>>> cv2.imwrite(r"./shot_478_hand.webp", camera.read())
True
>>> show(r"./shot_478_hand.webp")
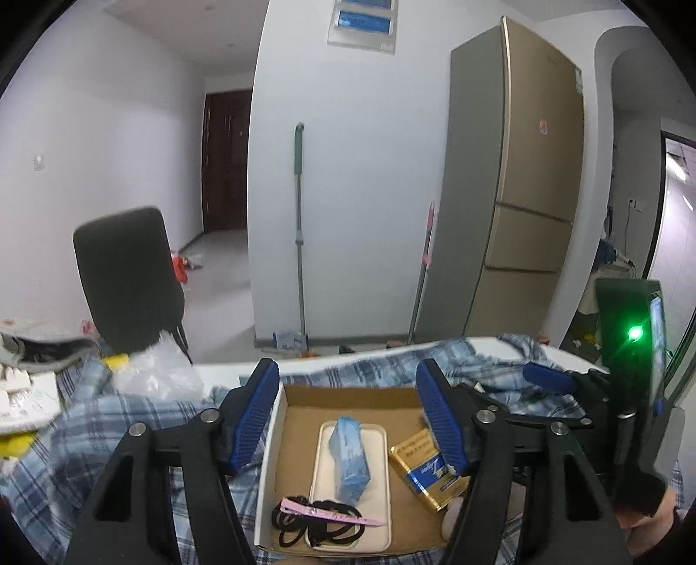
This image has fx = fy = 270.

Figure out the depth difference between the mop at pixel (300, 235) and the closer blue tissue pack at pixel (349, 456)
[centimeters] Subtracting the depth of the blue tissue pack at pixel (349, 456) from that of the mop at pixel (300, 235) gives 100.1 cm.
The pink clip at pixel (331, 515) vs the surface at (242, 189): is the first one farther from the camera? no
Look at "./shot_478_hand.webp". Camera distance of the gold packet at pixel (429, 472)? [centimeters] The distance from the camera to the gold packet at pixel (429, 472) is 20.9 cm.
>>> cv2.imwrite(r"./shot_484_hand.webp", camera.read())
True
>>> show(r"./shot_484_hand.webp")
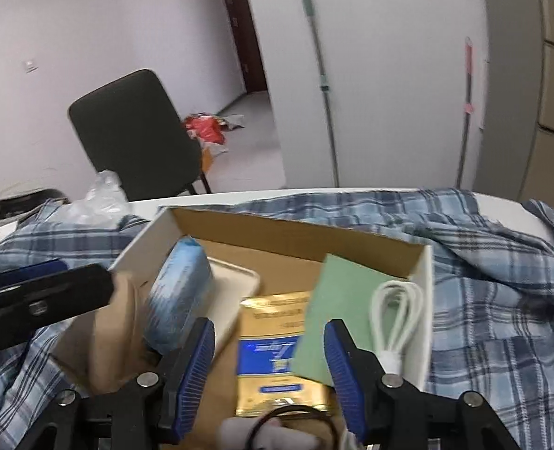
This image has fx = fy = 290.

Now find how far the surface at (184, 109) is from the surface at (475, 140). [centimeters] The 3D distance between the surface at (475, 140) and the surface at (184, 109) comes to 246.5 cm.
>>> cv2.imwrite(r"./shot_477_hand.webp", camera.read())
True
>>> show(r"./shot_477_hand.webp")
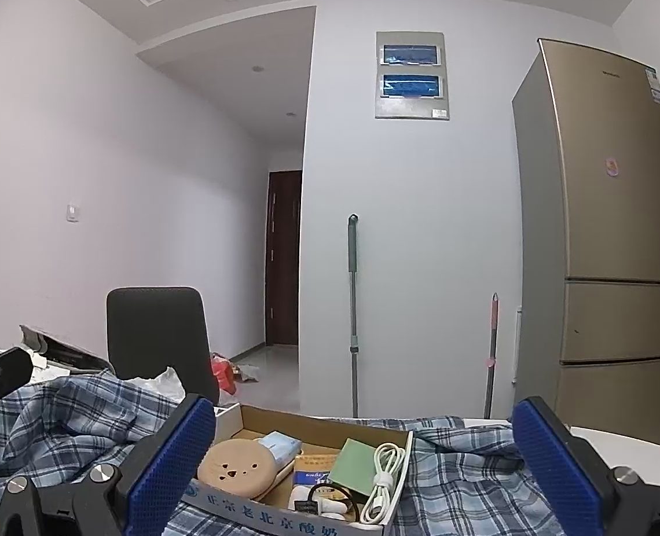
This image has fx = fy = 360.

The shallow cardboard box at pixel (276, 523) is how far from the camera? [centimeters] By my estimate, the shallow cardboard box at pixel (276, 523) is 23.6 cm from the camera.
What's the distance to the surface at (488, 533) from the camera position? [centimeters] The camera is separated from the surface at (488, 533) by 22.2 cm.
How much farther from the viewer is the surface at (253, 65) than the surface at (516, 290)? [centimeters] The offset in depth of the surface at (253, 65) relative to the surface at (516, 290) is 94.9 cm.
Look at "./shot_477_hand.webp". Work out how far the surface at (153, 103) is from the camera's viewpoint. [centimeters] Measured from the camera, the surface at (153, 103) is 212.9 cm away.
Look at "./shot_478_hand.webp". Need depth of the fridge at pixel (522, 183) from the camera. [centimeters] The camera sees the fridge at pixel (522, 183) at a depth of 76.2 cm.
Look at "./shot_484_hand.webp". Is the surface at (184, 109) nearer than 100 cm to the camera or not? no
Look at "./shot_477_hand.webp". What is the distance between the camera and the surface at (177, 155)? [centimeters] Looking through the camera, the surface at (177, 155) is about 251.7 cm away.
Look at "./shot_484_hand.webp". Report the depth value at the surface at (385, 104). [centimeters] The estimated depth of the surface at (385, 104) from the camera is 105.2 cm.
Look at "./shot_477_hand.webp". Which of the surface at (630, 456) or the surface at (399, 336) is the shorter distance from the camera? Between the surface at (630, 456) and the surface at (399, 336), the lens is nearest to the surface at (630, 456).
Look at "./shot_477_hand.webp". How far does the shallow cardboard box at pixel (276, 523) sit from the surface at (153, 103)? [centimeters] A string stretched from the surface at (153, 103) to the shallow cardboard box at pixel (276, 523) would measure 265.3 cm.
